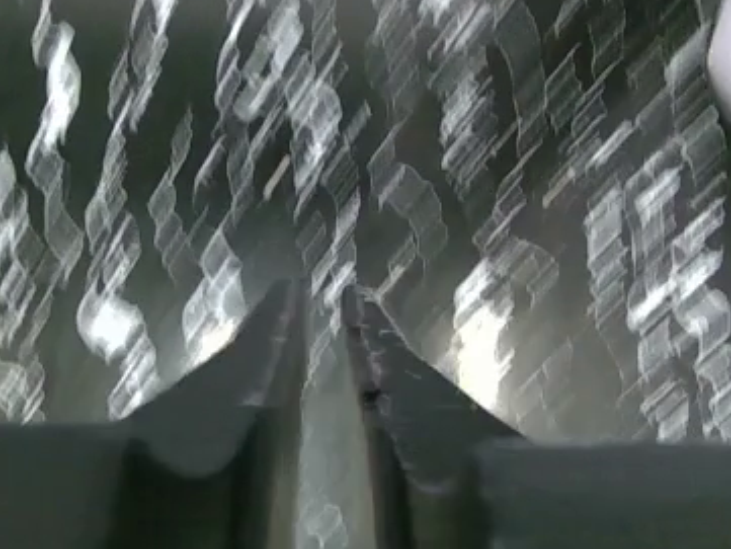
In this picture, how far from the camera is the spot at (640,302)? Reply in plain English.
From the viewpoint of this photo, the spot at (640,302) is 53.7 centimeters away.
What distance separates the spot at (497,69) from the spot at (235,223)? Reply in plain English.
The spot at (235,223) lies at a distance from the spot at (497,69) of about 20.3 centimeters.
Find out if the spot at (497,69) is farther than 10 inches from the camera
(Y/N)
Y
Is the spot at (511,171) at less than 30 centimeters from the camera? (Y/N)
N
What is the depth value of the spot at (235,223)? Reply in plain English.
The spot at (235,223) has a depth from the camera of 43.9 centimeters.
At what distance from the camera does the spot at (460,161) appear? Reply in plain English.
The camera sees the spot at (460,161) at a depth of 49.5 centimeters.
